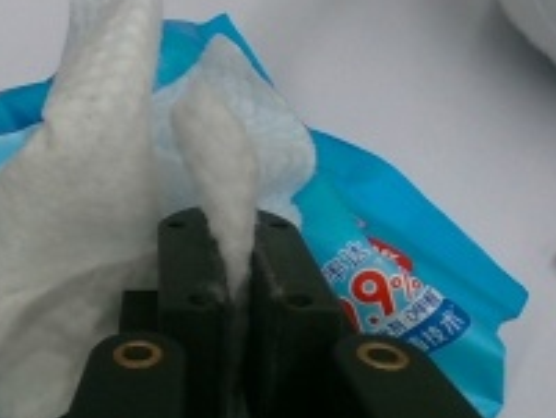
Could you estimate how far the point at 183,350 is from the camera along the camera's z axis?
75 mm

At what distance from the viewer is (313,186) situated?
0.378 ft

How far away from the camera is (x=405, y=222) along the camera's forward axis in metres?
0.154

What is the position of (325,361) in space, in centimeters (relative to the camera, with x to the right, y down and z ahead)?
(0.5, 1.9, 7.6)

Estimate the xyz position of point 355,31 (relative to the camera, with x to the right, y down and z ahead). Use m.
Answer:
(0.025, -0.060, 0.213)

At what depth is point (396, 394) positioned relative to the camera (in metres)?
0.066

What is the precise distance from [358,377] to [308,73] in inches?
5.91

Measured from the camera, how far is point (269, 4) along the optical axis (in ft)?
0.701

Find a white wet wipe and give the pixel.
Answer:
(136, 161)

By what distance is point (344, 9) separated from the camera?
0.708 ft

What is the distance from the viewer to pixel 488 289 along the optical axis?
0.151m

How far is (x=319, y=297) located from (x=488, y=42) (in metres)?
0.166

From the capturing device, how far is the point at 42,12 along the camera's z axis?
203mm

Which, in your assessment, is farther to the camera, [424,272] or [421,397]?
[424,272]

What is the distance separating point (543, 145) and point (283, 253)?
14.2 cm

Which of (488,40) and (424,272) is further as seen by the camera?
(488,40)

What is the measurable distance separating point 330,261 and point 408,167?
3.94 inches

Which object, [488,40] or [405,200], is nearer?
[405,200]
